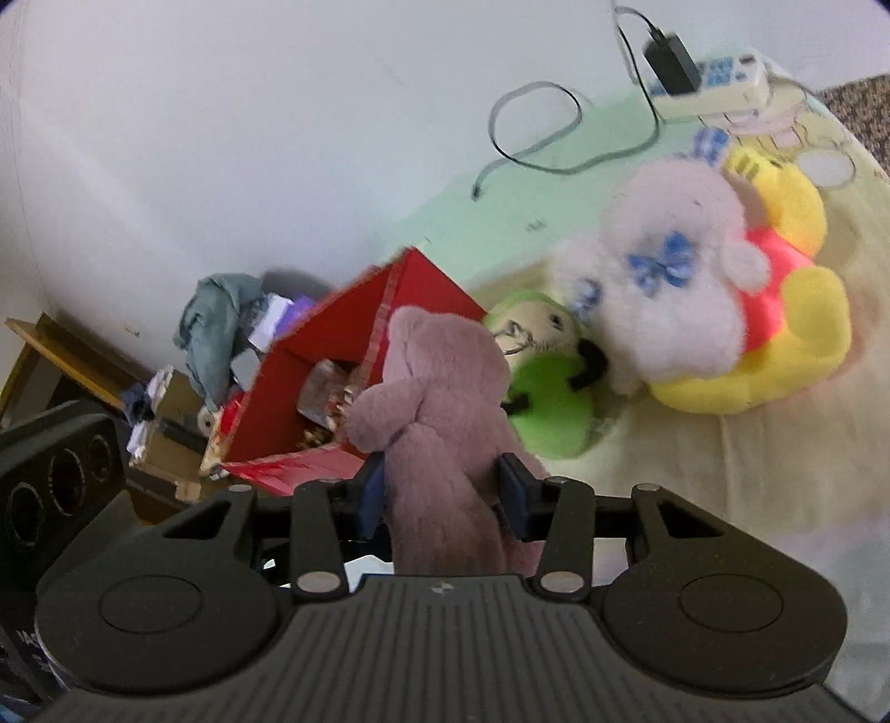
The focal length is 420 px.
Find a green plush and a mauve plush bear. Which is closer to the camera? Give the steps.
Green plush: at (550, 401), depth ≈ 24.7 cm
Mauve plush bear: at (439, 406), depth ≈ 14.2 cm
Comparison: 14.2 < 24.7
Closer: mauve plush bear
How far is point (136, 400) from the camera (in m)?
1.139
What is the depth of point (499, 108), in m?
0.562
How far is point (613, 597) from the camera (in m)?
0.051
